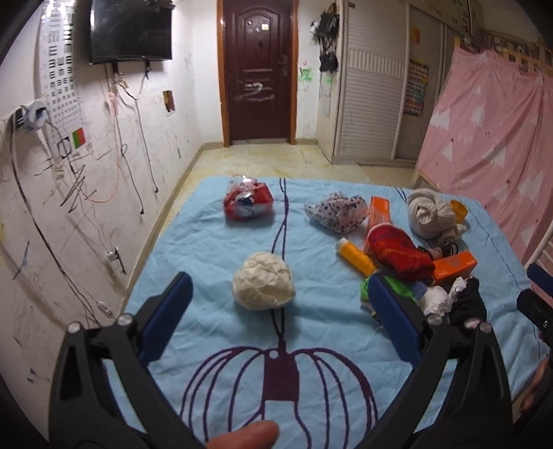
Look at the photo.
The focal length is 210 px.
How much distance separates the camera from the point at <348, 124>?
A: 3168 mm B: 1151 mm C: 1909 mm D: 693 mm

C

How much distance separates the camera from the dark purple line drawing seen at <281, 377>?
A: 125 mm B: 195 mm

A

How much distance separates the camera from the point at <444, 215>?
A: 333 mm B: 218 mm

B

How much distance separates the camera from the point at <111, 196>?
A: 410 mm B: 787 mm

B

How much distance separates the camera from the point at <261, 142>?
A: 1261 mm B: 2614 mm C: 11231 mm D: 5418 mm

B

How much distance separates the camera from the point at <278, 196>?
A: 140 mm B: 307 mm

B

Compute the depth of the point at <295, 171> in camera coordinates.
A: 2014 mm B: 3873 mm

A

How far is the point at <274, 179> from the dark purple line drawing seen at <281, 377>?
A: 168 mm B: 290 mm

B

